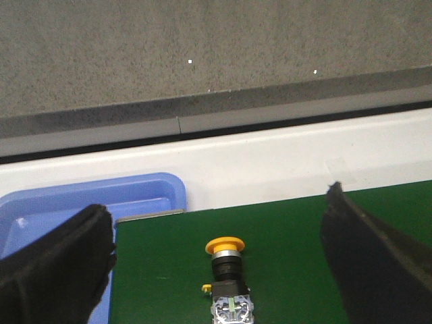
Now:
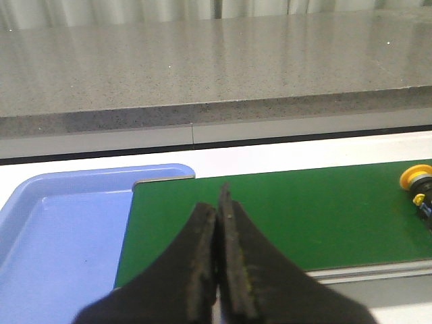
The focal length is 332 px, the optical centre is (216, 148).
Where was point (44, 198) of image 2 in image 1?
[20, 219]
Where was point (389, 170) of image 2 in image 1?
[404, 194]
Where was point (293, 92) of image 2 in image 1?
[297, 75]
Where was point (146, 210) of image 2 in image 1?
[132, 264]
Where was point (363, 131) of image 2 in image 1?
[373, 111]
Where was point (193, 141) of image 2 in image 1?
[180, 131]
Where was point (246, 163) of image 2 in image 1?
[241, 160]
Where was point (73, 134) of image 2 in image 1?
[40, 135]
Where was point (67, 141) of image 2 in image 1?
[35, 141]
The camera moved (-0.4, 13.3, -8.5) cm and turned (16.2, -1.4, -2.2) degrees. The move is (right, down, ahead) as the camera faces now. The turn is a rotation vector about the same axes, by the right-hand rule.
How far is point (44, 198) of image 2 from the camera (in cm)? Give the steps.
Match in image 1: (20, 219)
Lens distortion: small
With the camera's turn undone = (20, 219) rotated by (-16.2, 1.4, 2.2) degrees = (6, 316)
Shift in y = 316 - 198 = 118 px
Pixels from centre = 316 - 148 = 168 px
Depth = (focal length * move down - pixels from centre * move ahead) / shift = (332 * 13.3 - 168 * (-8.5)) / 118 = (4415.6 - (-1428)) / 118 = 5843.6 / 118 = 49.5 cm
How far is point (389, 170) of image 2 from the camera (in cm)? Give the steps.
Match in image 1: (404, 194)
Lens distortion: small
With the camera's turn undone = (404, 194) rotated by (-16.2, 1.4, 2.2) degrees = (428, 306)
Shift in y = 306 - 170 = 136 px
Pixels from centre = 306 - 148 = 158 px
Depth = (focal length * move down - pixels from centre * move ahead) / shift = (332 * 13.3 - 158 * (-8.5)) / 136 = (4415.6 - (-1343)) / 136 = 5758.6 / 136 = 42.3 cm
